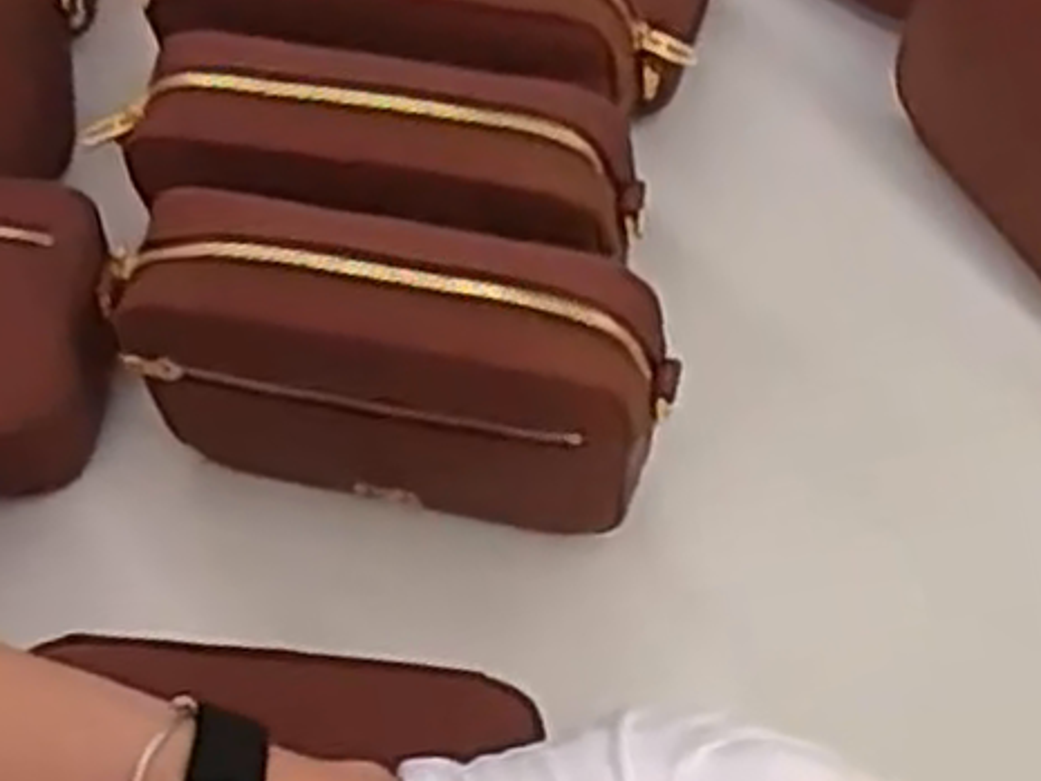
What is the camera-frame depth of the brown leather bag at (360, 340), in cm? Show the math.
Opposite edges: (109, 299), (670, 410)
Real size across the view ≈ 21.5 cm
Size in the image = sqrt((670 - 109)^2 + (410 - 299)^2) = 572 px
Focal length ≈ 1610 px
Depth = focal length * real size / size in the image = 1610 * 21.5 / 572 = 60.5 cm
